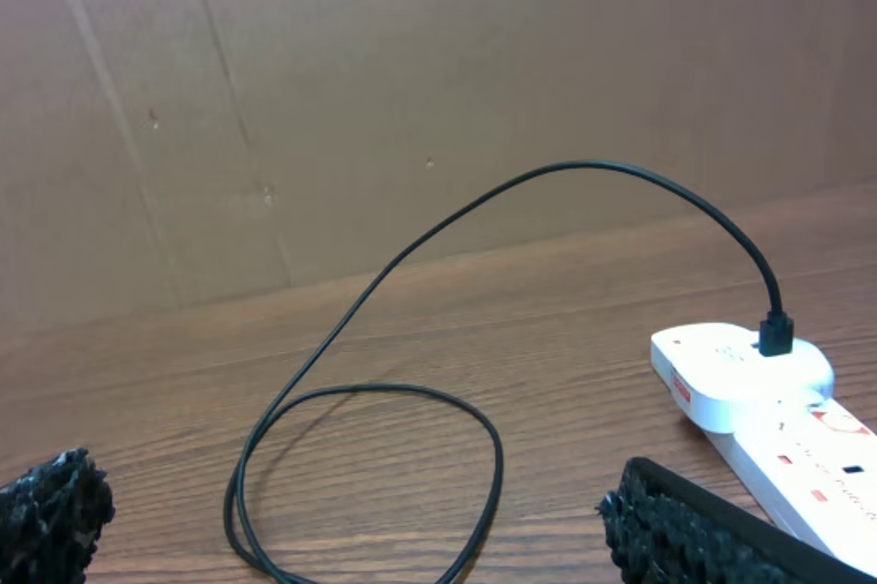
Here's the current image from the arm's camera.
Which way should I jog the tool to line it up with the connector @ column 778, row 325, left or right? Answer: For the connector @ column 778, row 325, it's right.
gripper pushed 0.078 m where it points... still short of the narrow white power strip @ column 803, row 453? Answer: yes
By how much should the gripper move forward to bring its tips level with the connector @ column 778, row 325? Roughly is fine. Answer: 16 cm.
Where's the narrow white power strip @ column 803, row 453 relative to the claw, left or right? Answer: Right, I think.
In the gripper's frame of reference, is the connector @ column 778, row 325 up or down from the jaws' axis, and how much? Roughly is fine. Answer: For the arm to point straight at the connector @ column 778, row 325, its up/down shift in the tool frame is 6 cm down.
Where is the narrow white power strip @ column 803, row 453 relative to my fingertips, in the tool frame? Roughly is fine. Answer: Move 22 cm to the right, 11 cm down and 13 cm forward.
